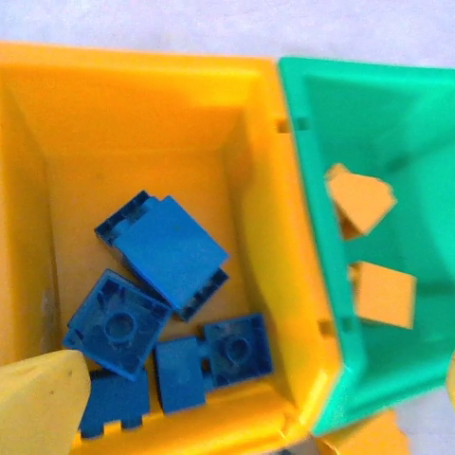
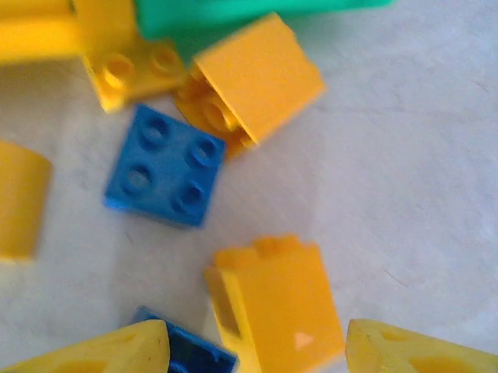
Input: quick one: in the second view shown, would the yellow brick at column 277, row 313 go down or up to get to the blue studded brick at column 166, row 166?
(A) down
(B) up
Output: (B) up
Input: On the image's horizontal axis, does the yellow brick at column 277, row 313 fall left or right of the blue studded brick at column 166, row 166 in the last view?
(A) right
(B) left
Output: (A) right
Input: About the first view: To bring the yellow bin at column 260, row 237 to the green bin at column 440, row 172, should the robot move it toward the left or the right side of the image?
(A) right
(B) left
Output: (A) right
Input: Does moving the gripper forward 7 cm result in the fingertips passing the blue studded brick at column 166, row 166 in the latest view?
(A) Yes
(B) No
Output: (A) Yes
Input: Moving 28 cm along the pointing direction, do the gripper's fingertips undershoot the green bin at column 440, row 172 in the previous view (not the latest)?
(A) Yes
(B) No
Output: (B) No
